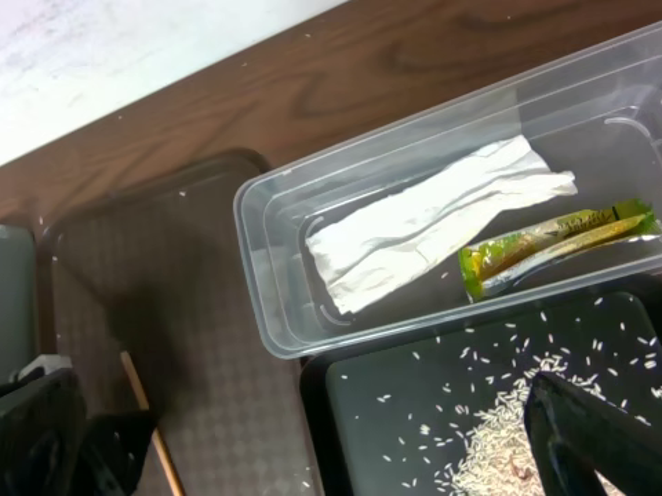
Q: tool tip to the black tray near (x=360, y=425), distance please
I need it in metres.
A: 0.305 metres
